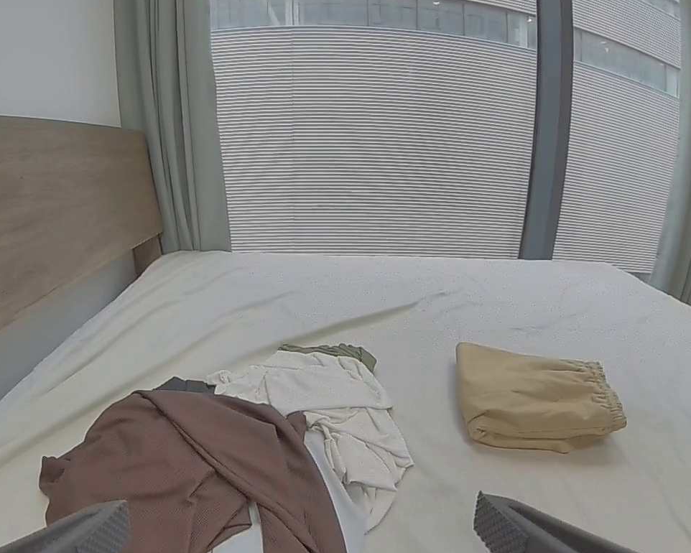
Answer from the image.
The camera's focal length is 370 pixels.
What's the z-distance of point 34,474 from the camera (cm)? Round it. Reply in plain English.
The camera's distance to point 34,474 comes out to 32 cm.
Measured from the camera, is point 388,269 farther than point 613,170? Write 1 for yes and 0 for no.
0
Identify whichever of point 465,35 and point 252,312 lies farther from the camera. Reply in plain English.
Between point 465,35 and point 252,312, the one lying at greater depth is point 465,35.
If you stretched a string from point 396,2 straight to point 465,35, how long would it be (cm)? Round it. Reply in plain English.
A string stretched from point 396,2 to point 465,35 would measure 31 cm.
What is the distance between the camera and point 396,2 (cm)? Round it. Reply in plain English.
Along the camera's viewing axis, point 396,2 is 134 cm out.
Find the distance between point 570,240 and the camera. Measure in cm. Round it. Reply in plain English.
In this image, the depth of point 570,240 is roughly 162 cm.
